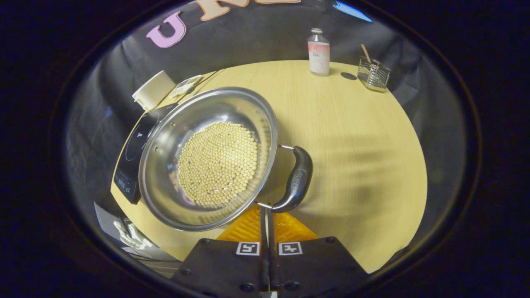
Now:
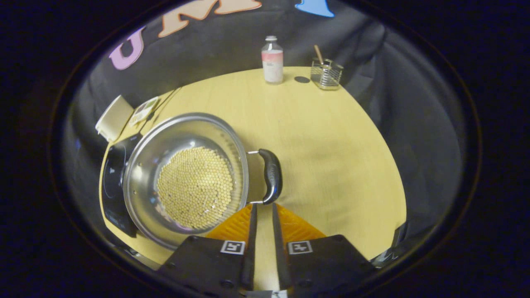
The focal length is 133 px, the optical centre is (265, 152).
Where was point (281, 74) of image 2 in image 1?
[327, 66]
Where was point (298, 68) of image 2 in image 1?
[345, 65]
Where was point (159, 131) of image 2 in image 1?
[195, 101]
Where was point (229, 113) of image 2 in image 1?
[270, 96]
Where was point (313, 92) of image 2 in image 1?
[359, 89]
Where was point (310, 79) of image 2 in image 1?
[357, 77]
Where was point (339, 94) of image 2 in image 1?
[386, 96]
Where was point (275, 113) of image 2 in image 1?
[317, 103]
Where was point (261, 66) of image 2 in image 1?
[307, 56]
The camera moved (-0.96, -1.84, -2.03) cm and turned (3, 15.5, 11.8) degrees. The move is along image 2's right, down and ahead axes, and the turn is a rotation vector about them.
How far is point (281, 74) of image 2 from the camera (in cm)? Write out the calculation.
Same point in image 1: (327, 66)
Lens distortion: too large to triangulate
Estimated depth ≈ 35.4 cm
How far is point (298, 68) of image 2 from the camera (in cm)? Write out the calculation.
Same point in image 1: (345, 65)
Lens distortion: too large to triangulate
Estimated depth ≈ 45.8 cm
